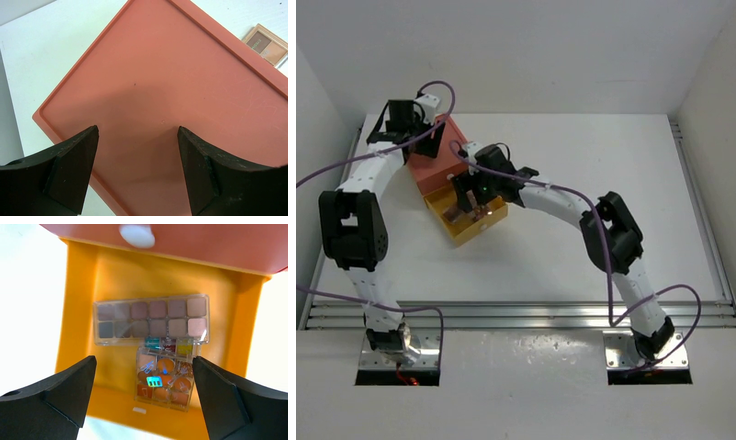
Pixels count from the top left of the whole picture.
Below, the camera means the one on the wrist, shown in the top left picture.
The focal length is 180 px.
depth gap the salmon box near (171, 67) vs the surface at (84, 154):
35 mm
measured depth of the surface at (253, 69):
139 mm
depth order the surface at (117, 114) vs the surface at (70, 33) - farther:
the surface at (70, 33)
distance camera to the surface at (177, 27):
153 mm
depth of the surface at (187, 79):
150 mm
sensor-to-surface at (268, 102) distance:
137 mm
